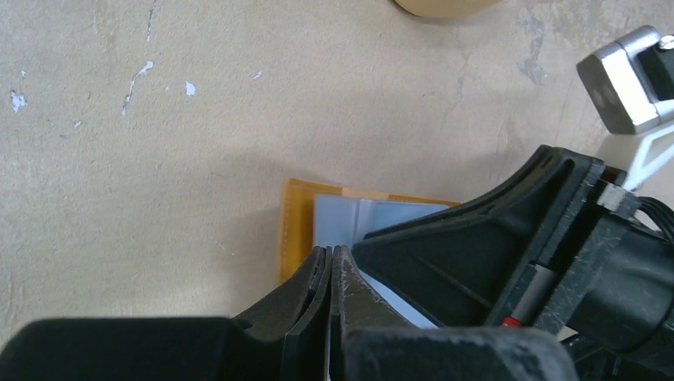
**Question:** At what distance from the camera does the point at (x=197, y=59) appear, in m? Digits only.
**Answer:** 0.196

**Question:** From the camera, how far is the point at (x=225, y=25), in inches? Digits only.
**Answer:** 7.9

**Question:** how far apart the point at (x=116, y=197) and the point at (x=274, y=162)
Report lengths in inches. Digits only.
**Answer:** 3.2

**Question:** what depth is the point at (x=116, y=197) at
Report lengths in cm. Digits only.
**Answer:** 18.3

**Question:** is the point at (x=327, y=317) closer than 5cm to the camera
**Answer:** No.

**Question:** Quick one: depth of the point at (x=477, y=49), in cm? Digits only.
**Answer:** 27.8

